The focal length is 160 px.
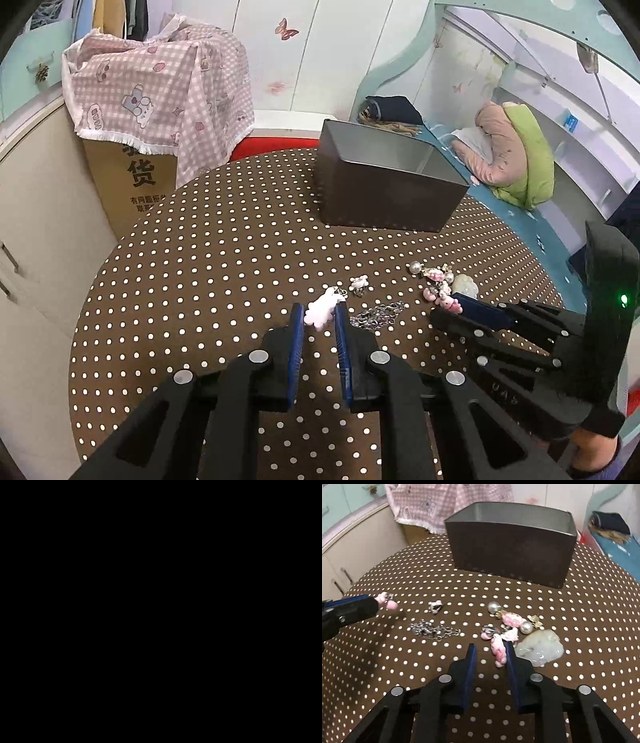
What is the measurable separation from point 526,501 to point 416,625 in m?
1.383

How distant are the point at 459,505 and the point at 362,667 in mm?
660

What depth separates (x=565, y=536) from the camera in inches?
4.47

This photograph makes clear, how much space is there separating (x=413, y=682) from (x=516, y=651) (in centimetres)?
8.9

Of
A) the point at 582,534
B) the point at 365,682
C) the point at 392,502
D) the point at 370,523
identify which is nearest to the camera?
the point at 365,682

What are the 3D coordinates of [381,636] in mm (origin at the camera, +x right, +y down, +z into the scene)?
(-110, 25, 148)

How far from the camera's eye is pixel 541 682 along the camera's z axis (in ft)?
0.234

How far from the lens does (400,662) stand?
0.421 feet

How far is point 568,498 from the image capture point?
0.894m

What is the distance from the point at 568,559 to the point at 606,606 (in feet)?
0.246

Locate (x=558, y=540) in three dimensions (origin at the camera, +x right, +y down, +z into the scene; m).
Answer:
(0.069, -0.066, 0.119)

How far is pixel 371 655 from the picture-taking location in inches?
5.30

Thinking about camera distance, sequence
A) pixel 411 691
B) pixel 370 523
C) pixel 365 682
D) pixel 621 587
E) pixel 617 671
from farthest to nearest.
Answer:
pixel 370 523, pixel 621 587, pixel 365 682, pixel 617 671, pixel 411 691

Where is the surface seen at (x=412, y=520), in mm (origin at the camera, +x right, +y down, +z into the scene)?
(-370, -485, 672)

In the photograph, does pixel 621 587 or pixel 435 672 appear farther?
pixel 621 587

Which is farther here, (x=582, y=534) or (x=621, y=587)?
(x=582, y=534)

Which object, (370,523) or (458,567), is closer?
(458,567)

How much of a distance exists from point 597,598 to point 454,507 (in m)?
0.652

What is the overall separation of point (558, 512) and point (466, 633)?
194 millimetres

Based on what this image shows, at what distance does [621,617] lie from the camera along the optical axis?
127 mm

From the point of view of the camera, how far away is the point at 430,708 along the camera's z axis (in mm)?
57

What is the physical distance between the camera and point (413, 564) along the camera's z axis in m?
0.226

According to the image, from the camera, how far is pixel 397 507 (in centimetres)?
62.0
